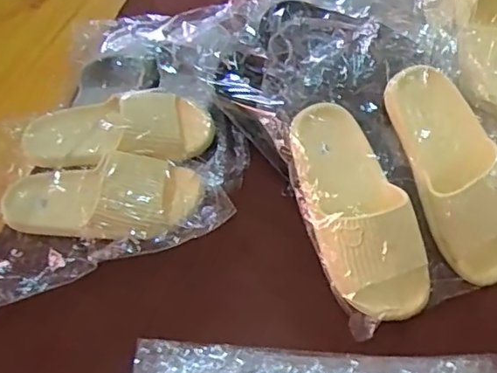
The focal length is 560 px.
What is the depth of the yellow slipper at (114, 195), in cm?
67.0
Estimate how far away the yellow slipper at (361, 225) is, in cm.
59.0
